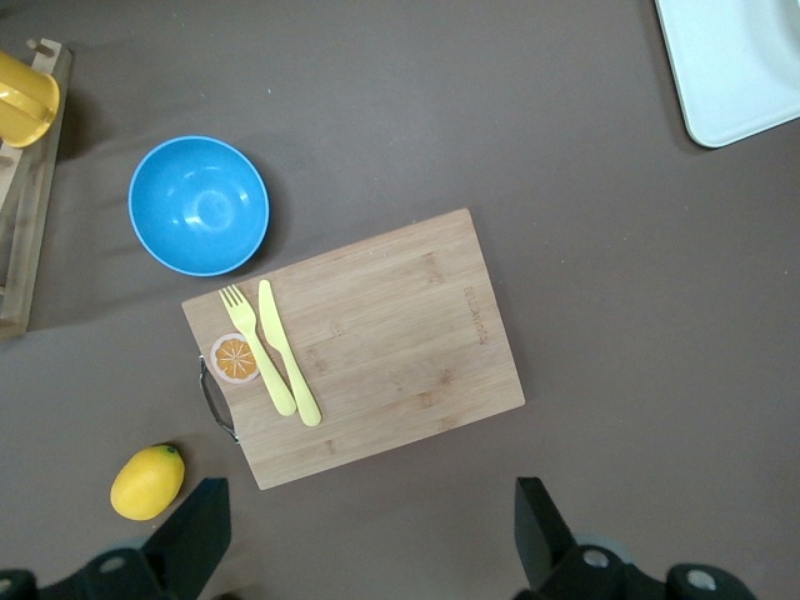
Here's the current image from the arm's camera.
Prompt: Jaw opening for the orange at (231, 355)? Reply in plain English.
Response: A gripper closing on the orange at (231, 355) needs an opening of about 2 inches.

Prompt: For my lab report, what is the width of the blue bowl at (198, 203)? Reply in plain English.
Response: For the blue bowl at (198, 203), the width is 5 inches.

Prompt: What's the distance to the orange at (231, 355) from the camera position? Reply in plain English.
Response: In this image, the depth of the orange at (231, 355) is roughly 21 inches.

